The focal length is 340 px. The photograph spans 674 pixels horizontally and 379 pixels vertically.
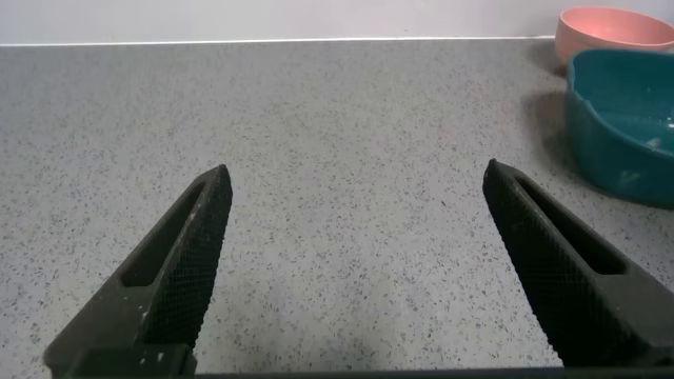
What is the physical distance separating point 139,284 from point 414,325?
0.208 metres

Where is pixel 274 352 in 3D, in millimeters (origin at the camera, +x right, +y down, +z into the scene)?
(-38, 110, 227)

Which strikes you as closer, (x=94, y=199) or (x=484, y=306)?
(x=484, y=306)

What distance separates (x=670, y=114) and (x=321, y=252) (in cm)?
45.1

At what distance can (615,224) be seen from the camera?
308mm

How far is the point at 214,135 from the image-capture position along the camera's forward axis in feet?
1.286

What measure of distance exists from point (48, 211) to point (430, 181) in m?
0.363

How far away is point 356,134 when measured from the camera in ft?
1.303

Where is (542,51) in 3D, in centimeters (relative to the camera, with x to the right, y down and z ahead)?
(35.9, -23.2, 56.9)

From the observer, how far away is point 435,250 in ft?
0.939

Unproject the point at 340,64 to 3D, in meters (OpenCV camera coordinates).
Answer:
(0.016, -0.189, 0.520)

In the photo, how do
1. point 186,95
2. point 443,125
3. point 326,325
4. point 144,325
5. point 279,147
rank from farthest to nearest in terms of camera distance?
point 186,95 > point 443,125 > point 279,147 > point 326,325 > point 144,325

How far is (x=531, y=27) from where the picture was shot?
58.6 centimetres

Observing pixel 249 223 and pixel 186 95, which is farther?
pixel 186 95

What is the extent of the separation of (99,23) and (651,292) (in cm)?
70.7

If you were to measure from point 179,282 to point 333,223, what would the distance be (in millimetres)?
229

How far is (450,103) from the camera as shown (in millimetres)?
446

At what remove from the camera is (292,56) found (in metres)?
0.538

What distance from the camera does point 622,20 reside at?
511 mm

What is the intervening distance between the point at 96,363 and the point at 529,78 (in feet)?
1.922

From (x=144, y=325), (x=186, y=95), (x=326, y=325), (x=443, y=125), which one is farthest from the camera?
(x=186, y=95)

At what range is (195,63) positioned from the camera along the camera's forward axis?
0.515 m

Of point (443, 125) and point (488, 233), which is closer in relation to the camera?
point (488, 233)
